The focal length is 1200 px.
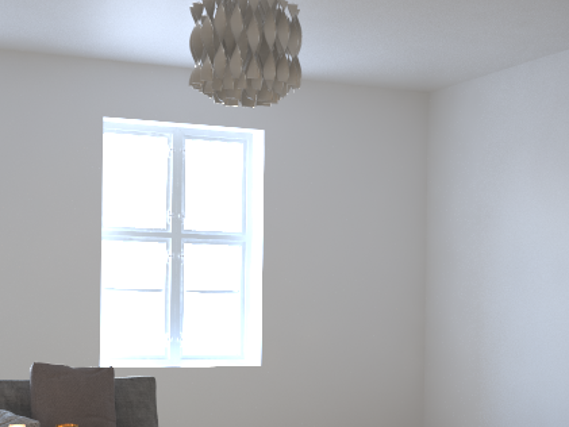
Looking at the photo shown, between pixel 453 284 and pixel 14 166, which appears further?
pixel 453 284

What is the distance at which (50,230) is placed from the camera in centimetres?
805

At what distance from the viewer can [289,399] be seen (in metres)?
8.69

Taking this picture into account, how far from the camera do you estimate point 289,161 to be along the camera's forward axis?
8.83 metres

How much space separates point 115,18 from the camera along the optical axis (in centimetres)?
714

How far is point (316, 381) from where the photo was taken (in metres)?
8.79

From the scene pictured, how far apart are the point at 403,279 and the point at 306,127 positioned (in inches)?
54.2

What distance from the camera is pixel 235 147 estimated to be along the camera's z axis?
8933mm

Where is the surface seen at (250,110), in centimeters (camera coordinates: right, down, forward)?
(-24, -74, 873)

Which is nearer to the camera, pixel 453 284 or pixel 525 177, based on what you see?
pixel 525 177

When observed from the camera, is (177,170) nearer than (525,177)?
No

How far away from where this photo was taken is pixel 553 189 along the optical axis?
25.8 feet

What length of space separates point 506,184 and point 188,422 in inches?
109

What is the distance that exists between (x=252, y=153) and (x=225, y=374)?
5.45ft

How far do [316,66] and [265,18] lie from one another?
4704mm

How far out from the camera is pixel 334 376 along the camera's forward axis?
8855mm

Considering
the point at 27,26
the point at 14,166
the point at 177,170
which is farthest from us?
the point at 177,170

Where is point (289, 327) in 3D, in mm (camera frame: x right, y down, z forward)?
(40, 836, 8733)

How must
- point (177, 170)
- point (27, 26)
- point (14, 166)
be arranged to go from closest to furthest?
1. point (27, 26)
2. point (14, 166)
3. point (177, 170)

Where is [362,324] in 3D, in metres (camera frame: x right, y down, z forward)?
(0.59, 0.84, 8.98)

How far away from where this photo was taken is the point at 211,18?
3808 mm

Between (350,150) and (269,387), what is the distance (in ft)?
6.15

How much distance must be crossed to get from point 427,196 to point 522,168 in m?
1.22
